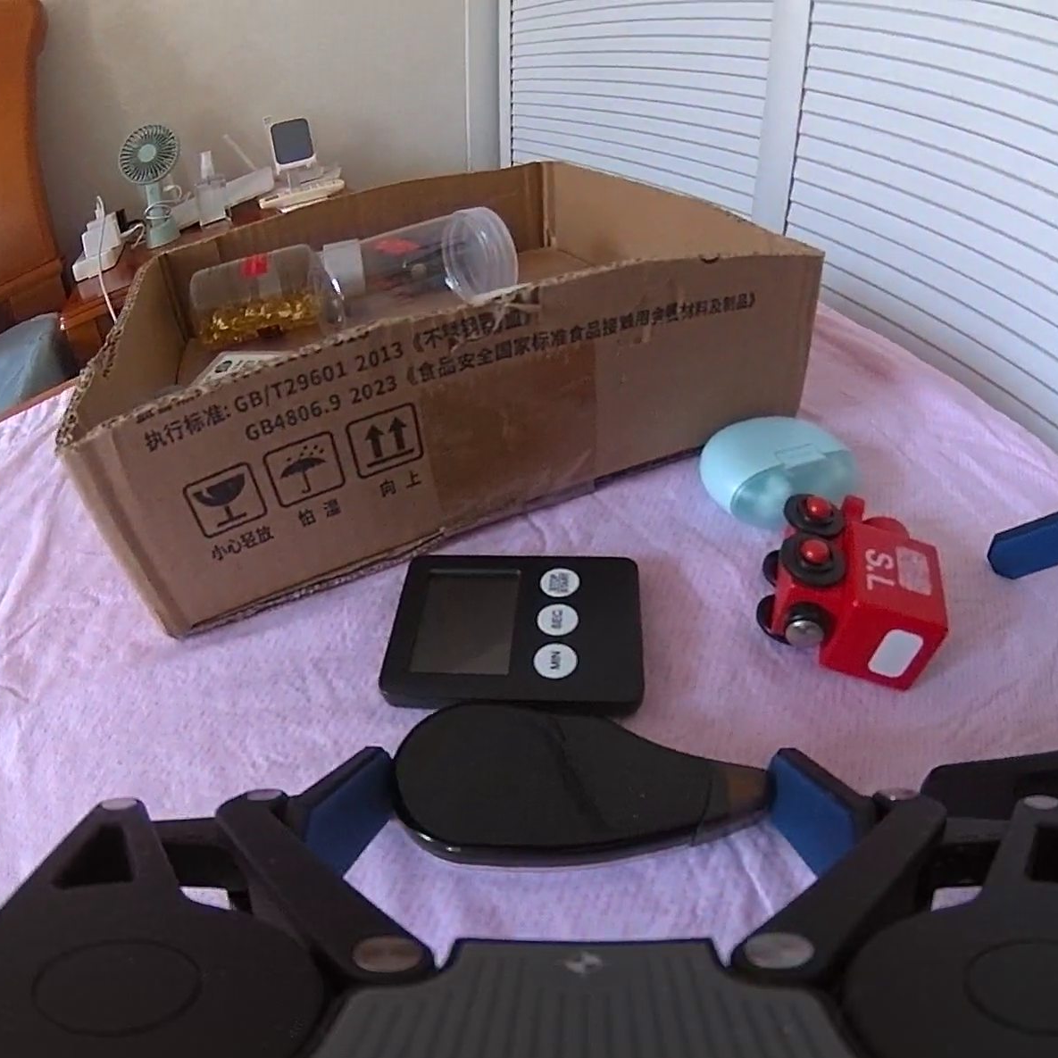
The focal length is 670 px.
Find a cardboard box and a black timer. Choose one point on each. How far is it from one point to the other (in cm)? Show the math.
Cardboard box: at (657, 320), depth ≈ 19.3 cm
Black timer: at (528, 630), depth ≈ 17.9 cm
Gap in the image plane ≈ 10.2 cm
Depth gap = 19.3 - 17.9 = 1.4 cm
Total distance = √(gap in the image plane² + depth gap²) = √(10.2² + 1.4²) = 10.3 cm
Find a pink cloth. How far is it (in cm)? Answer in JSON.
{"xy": [32, 695], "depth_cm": 16.6}
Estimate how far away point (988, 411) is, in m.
0.285
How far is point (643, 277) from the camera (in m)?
0.180
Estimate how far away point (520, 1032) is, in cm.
4.9
